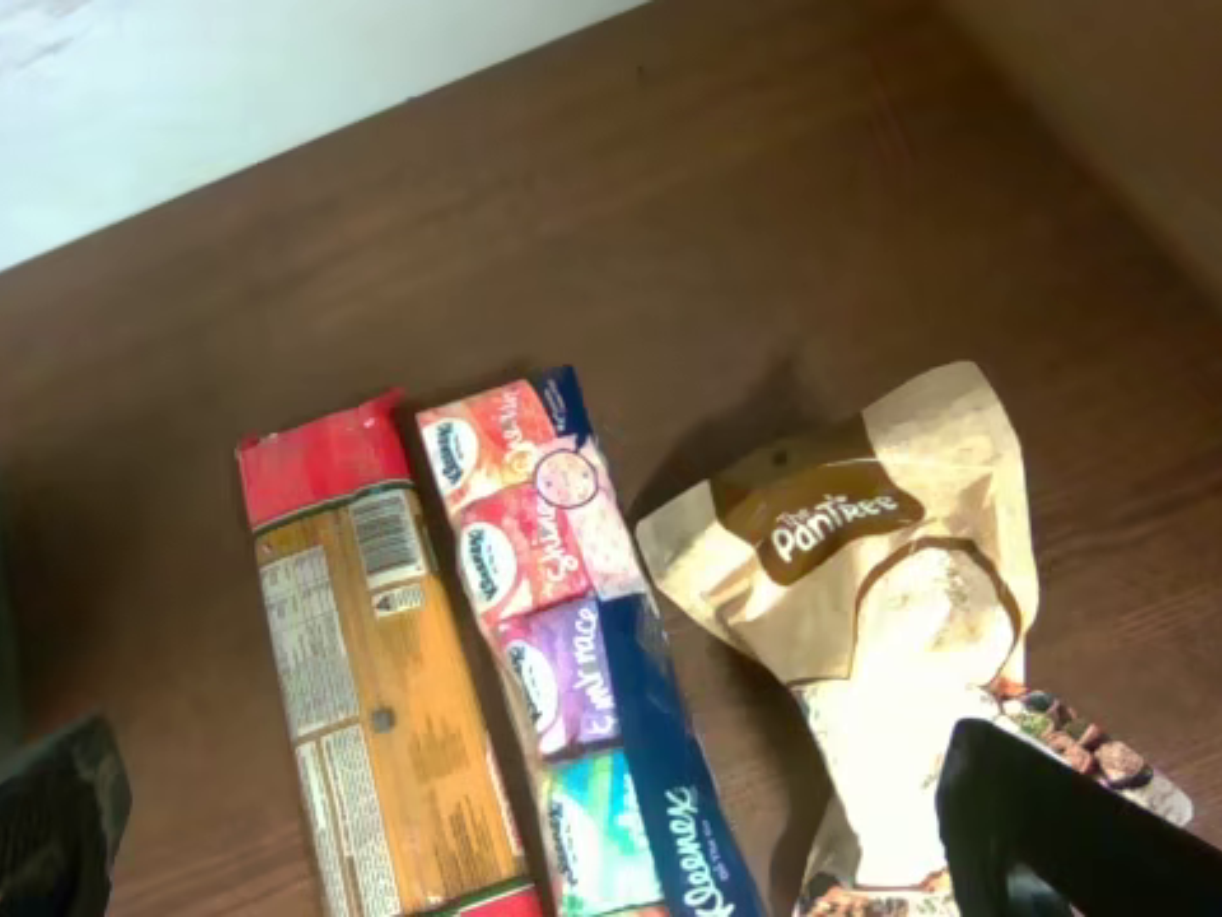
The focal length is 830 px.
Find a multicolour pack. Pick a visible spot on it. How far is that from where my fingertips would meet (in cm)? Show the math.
Where the fingertips would meet: at (533, 759), depth: about 9.5 cm
Multicolour pack: at (640, 841), depth: about 28.0 cm
Ahead = object depth - fingertip depth = 28.0 - 9.5 = 18.5 cm
Right of the fingertips: about 3.6 cm
Down from the fingertips: about 9.7 cm
Total distance = sqrt(ahead^2 + right^2 + down^2) = sqrt(18.5^2 + 3.6^2 + 9.7^2) = 21.2 cm
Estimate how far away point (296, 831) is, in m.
0.363
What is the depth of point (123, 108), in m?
0.475
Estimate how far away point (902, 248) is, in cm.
43.3
